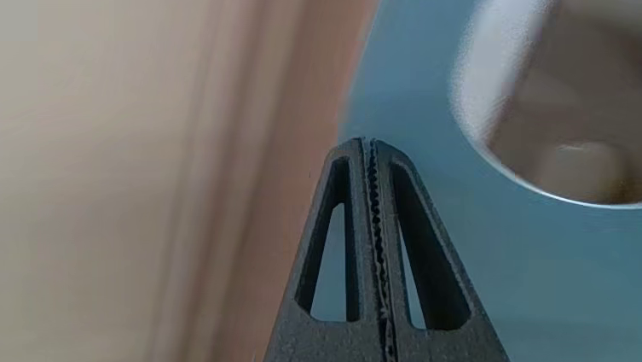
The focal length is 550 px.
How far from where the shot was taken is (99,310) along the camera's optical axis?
548mm

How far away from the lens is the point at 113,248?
52.3cm

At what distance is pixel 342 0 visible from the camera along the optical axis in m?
0.49

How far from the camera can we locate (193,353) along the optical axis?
679mm

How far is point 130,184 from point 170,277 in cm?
13.1

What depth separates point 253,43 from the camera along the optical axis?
0.51 m

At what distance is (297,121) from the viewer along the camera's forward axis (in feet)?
1.80

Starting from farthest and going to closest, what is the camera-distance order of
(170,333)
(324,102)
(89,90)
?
(170,333)
(324,102)
(89,90)

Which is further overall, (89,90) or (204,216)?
(204,216)

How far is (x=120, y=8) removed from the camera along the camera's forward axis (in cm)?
40.8

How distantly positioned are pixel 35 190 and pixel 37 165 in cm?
2.4

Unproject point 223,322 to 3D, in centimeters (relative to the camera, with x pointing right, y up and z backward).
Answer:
(-12.5, -18.0, -69.5)

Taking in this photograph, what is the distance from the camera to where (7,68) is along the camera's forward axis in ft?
1.27

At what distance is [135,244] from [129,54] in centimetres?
19.6

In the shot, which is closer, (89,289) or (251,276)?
(89,289)

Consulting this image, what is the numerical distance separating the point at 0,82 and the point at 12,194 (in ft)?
0.32

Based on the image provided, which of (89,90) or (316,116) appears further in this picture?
(316,116)

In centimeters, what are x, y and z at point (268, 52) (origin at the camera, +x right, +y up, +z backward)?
(-5.3, 12.6, -54.1)

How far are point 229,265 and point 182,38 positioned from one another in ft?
0.95

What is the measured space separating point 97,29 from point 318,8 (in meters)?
0.20

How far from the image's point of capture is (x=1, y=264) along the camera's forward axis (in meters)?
0.46

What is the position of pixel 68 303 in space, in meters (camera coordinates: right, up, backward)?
(-0.245, -0.119, -0.523)

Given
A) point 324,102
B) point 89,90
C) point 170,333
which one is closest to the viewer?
point 89,90
